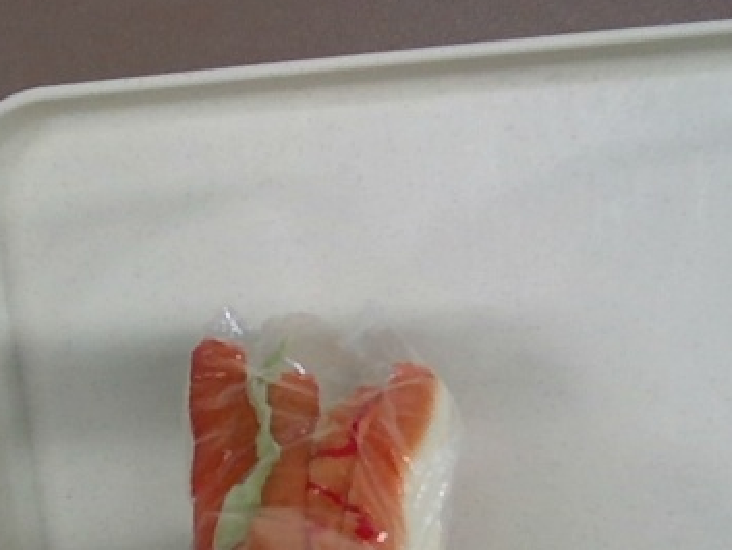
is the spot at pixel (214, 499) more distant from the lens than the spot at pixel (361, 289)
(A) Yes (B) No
(B)
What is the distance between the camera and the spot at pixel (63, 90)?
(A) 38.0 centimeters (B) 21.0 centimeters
(B)
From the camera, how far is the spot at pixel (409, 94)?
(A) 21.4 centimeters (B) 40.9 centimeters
(A)
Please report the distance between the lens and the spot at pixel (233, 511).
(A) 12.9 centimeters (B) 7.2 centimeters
(A)
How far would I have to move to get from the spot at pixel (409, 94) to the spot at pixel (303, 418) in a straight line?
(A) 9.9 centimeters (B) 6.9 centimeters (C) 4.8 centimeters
(A)
